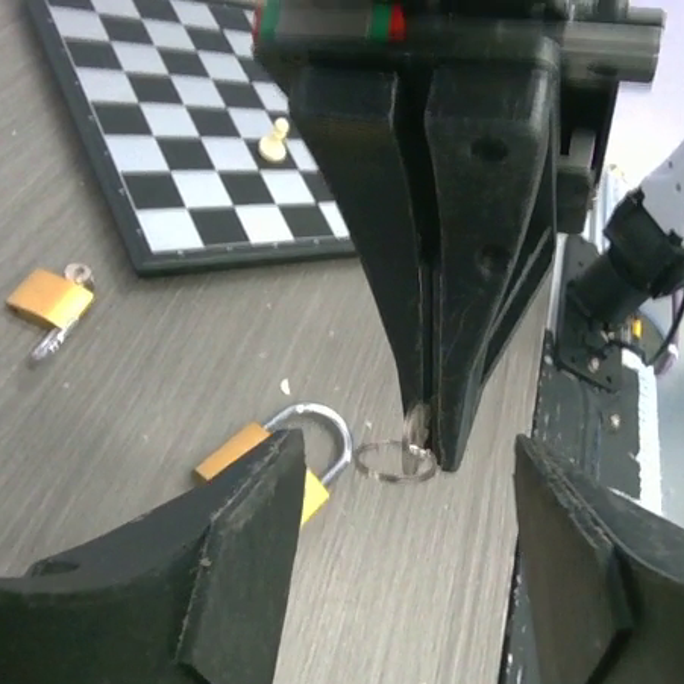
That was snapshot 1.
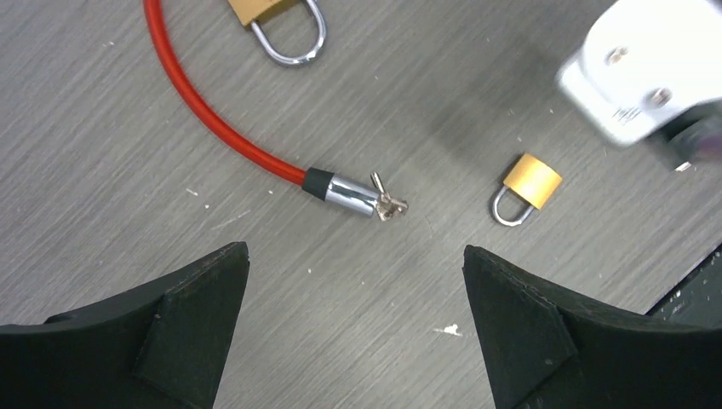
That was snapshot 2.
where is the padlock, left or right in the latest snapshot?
Right
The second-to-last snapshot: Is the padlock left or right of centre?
Left
